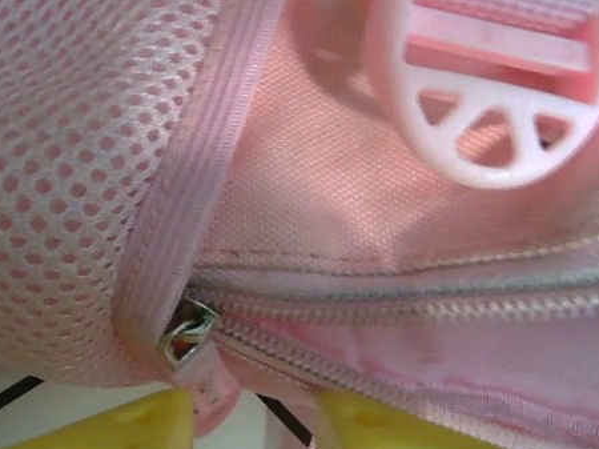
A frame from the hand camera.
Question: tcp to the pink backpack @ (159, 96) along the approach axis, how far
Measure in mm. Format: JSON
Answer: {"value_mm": 19}

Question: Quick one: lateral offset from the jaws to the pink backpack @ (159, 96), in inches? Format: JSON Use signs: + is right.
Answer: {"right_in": -0.6}

